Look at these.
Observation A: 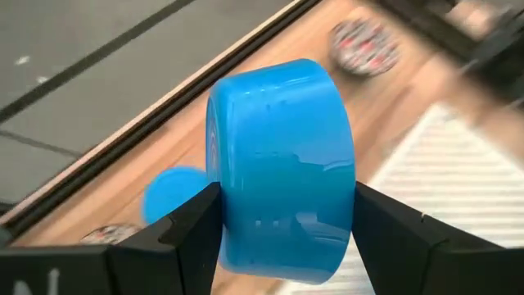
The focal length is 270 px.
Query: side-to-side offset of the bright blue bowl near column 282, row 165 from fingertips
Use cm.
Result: Left: 0.3 cm
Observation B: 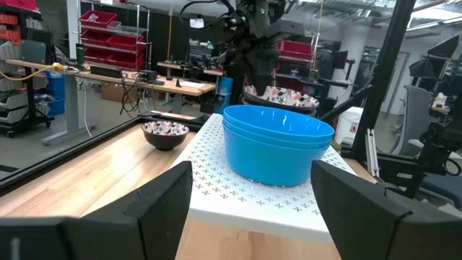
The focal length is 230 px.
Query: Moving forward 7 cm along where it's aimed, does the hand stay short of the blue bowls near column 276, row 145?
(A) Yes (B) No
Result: A
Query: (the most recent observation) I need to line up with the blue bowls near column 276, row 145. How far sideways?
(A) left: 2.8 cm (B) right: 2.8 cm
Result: B
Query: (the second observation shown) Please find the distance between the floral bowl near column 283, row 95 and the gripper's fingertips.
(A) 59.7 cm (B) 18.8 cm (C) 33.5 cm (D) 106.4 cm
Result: C
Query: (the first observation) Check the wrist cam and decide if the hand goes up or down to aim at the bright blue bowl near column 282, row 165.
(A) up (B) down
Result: A
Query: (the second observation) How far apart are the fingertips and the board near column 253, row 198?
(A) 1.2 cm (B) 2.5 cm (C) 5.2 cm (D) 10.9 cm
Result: D
